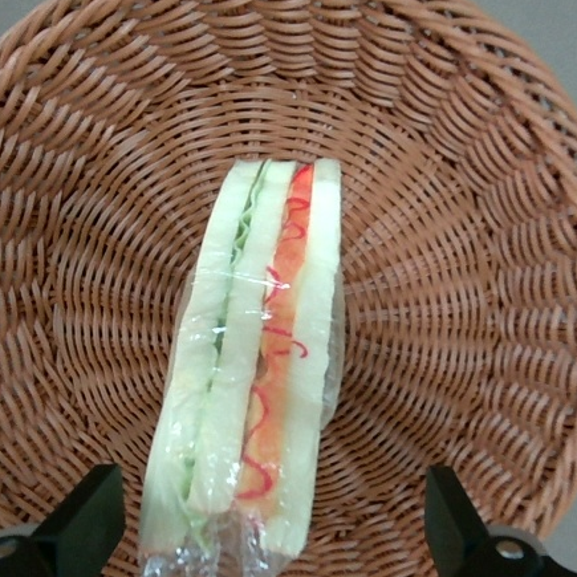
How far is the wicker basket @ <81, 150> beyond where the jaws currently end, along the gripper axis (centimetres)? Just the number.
8.4
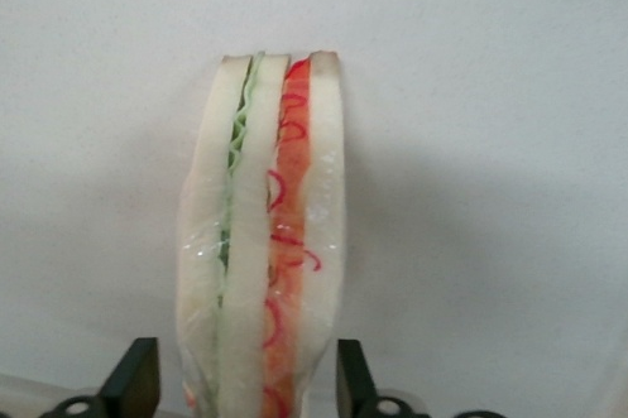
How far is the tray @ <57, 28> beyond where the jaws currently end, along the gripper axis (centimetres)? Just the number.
5.2
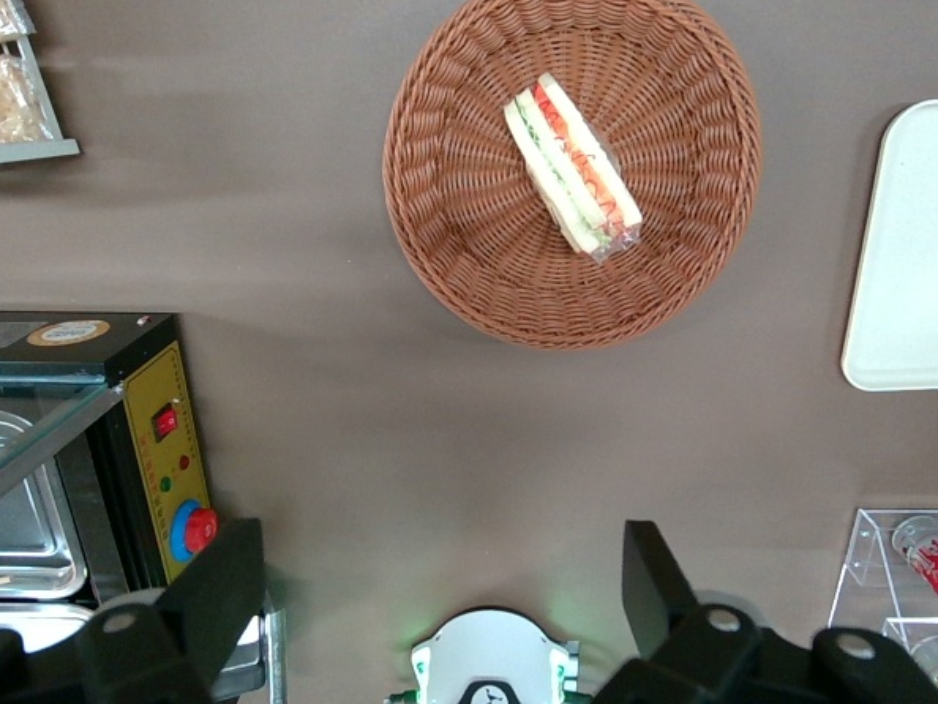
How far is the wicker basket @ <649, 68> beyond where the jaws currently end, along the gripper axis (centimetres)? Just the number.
36.1
